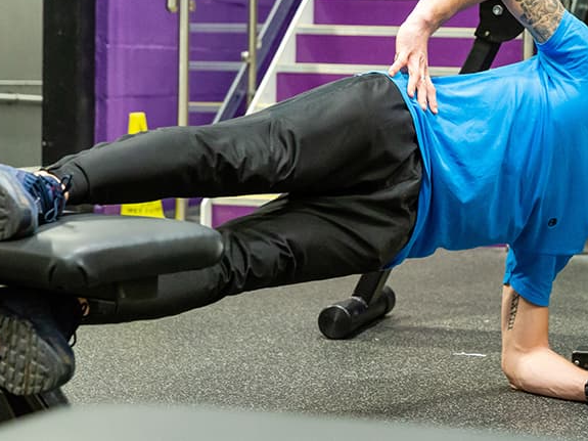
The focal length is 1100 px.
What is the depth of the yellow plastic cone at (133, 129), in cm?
410.9
